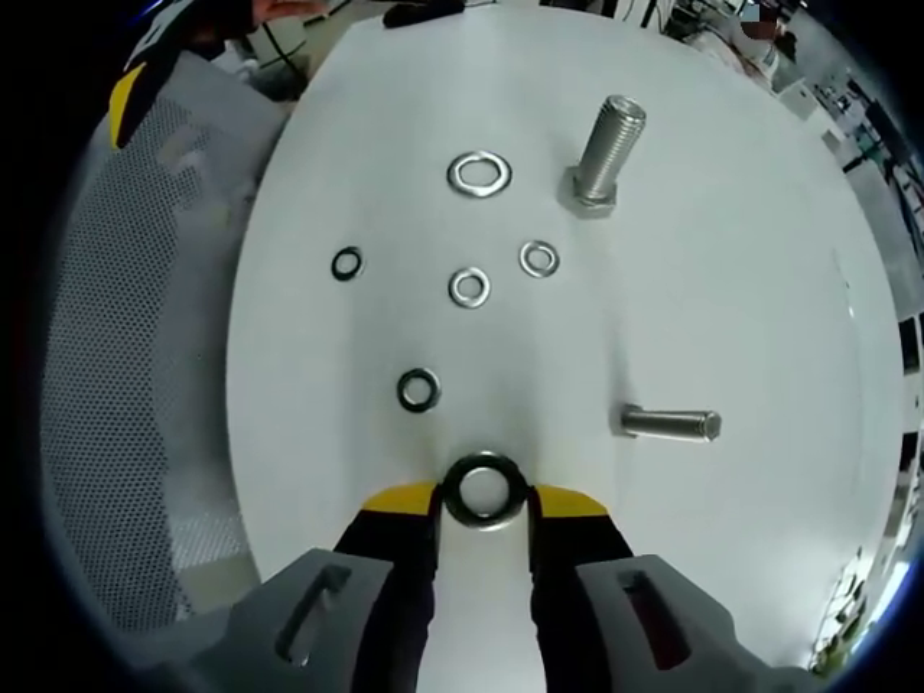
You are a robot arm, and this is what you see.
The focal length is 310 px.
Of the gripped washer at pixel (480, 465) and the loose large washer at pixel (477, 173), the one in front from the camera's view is the gripped washer.
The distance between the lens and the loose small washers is fourteen centimetres.
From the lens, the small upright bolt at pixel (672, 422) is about nine centimetres away.
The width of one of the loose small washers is two centimetres.
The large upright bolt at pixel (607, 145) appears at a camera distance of ten centimetres.
